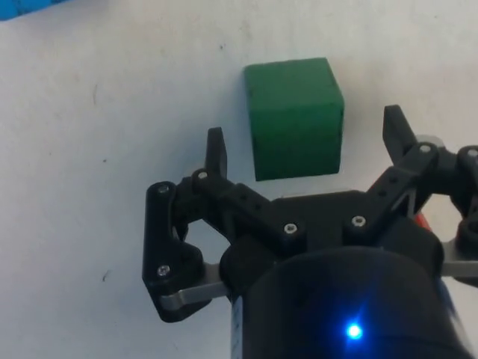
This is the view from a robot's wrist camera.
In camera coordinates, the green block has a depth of 23.2 cm.
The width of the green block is 4.8 cm.
